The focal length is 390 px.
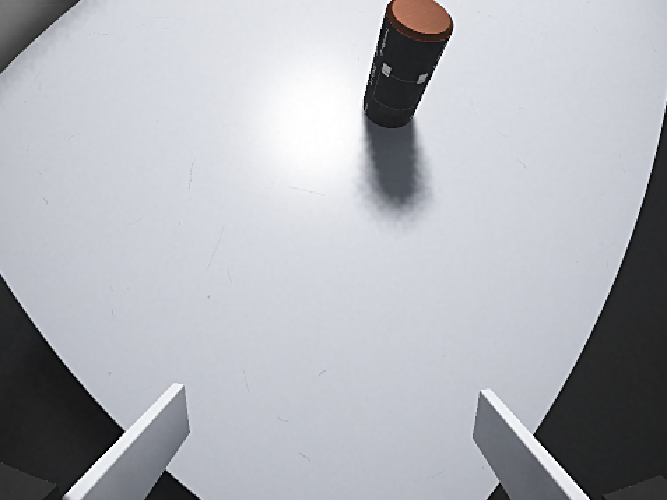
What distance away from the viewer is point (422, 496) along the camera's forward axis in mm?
290

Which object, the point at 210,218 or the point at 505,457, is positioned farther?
the point at 210,218

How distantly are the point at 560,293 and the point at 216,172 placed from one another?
0.357 meters

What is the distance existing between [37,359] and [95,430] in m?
0.263

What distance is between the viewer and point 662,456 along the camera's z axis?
2.876 ft

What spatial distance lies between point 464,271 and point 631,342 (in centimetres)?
107.8

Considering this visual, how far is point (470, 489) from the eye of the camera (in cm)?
29.3

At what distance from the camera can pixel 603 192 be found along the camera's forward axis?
37.8cm

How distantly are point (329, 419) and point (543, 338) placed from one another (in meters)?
0.216

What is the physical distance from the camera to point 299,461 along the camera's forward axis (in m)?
0.291

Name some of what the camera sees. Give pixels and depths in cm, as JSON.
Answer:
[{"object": "can", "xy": [404, 59], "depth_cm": 26.7}]

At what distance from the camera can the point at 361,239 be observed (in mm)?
341

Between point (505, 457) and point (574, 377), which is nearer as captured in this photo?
point (505, 457)

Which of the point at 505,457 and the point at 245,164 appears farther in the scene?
the point at 245,164

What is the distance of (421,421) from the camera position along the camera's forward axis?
0.307 metres

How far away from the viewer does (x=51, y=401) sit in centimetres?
80.1

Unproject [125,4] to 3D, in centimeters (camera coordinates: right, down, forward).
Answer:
(-27.8, -32.9, 39.4)

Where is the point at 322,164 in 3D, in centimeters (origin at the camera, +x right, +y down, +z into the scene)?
(-1.0, -8.0, 35.5)
